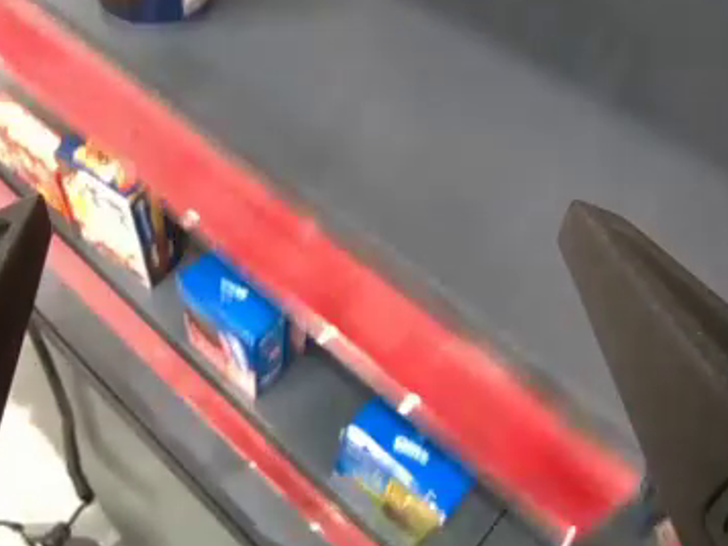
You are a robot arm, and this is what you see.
From the viewpoint, the spot at pixel (x=726, y=210) is farther than the spot at pixel (x=598, y=257) by approximately 191 mm.
From the viewpoint, the spot at pixel (x=306, y=184) is farther than the spot at pixel (x=712, y=316) by approximately 198 mm.
The range from the camera to the spot at pixel (x=39, y=68) is 347 mm.
The spot at pixel (x=614, y=113) appears at a camera distance of 335 mm.
The spot at pixel (x=400, y=80) is at a depth of 336 mm.
The distance from the spot at pixel (x=614, y=113) to the spot at pixel (x=306, y=184) is 153 mm.
